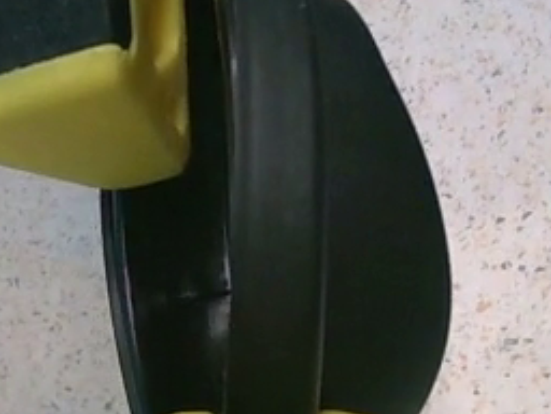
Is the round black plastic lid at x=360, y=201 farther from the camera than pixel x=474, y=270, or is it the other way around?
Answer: pixel x=474, y=270
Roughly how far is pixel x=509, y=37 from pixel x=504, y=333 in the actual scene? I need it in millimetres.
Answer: around 123 mm
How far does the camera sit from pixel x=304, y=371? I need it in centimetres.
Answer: around 7.9 cm
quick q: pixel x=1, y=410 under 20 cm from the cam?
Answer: no
